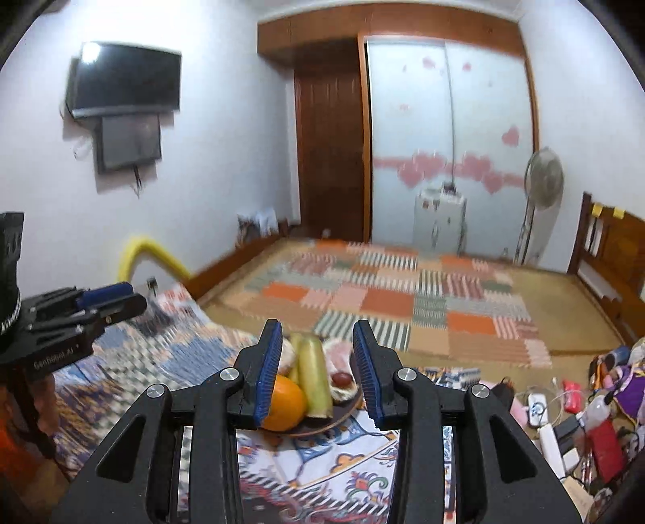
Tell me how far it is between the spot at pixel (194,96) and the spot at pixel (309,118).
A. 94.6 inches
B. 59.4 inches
B
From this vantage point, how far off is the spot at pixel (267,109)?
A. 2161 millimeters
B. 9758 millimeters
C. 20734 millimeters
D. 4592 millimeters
A
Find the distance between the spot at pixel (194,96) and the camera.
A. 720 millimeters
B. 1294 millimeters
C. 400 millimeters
B
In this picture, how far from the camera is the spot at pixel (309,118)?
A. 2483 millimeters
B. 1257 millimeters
A
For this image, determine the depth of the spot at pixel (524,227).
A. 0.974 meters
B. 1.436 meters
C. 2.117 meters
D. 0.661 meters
B
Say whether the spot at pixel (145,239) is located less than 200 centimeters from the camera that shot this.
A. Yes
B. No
A
